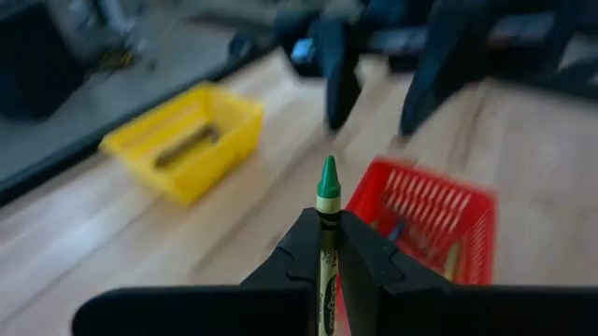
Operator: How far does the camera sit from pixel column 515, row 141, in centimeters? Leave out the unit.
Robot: 40.9
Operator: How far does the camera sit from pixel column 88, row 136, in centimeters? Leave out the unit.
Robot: 39.2
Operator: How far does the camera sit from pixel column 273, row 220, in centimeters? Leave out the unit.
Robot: 31.4
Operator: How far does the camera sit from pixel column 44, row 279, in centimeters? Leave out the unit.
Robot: 26.7
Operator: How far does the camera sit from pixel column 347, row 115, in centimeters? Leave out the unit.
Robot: 20.9
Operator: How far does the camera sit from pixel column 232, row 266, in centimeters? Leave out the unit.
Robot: 27.5
